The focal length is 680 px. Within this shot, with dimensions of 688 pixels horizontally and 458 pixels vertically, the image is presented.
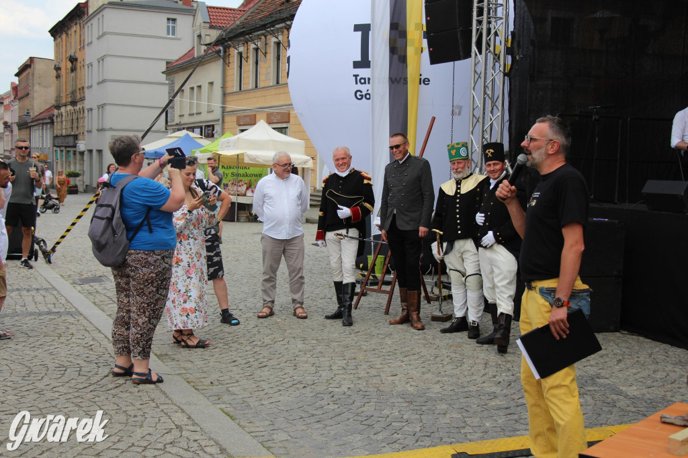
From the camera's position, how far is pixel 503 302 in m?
6.41

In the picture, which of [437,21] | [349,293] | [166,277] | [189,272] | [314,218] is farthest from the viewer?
[314,218]

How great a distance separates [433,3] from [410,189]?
3.24 metres

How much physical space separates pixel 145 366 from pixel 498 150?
3.69 metres

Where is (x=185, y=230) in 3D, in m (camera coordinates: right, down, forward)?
(-1.48, 0.01, 6.35)

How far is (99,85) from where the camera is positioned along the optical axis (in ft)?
196

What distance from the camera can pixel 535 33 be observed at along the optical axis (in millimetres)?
8227

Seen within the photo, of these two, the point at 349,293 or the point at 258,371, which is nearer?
the point at 258,371

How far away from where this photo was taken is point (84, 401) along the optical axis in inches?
185

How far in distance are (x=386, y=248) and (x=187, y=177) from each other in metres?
4.64

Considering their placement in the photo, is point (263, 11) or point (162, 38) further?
point (162, 38)

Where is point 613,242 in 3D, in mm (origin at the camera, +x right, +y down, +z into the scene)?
(2816, 144, 7102)

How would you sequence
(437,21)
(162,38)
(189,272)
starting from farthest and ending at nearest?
(162,38), (437,21), (189,272)

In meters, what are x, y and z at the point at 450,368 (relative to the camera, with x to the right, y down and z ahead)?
(0.90, 1.18, 5.75)

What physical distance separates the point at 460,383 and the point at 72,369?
3093 millimetres

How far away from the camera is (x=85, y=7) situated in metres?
69.1

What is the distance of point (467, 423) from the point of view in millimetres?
4441

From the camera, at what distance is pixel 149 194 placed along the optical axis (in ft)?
16.3

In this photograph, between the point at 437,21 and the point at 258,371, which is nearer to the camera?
the point at 258,371

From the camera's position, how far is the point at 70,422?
4285mm

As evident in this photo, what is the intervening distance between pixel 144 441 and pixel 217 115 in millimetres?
35695

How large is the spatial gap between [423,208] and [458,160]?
0.61 m

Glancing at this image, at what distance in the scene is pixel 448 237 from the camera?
702cm
